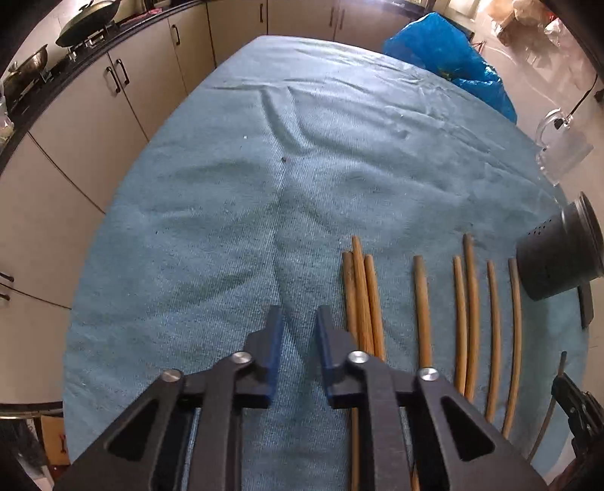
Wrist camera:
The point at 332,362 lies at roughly 79 mm from the camera.
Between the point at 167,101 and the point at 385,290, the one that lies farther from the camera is the point at 167,101.
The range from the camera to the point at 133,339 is 111 mm.
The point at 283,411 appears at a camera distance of 108 mm.
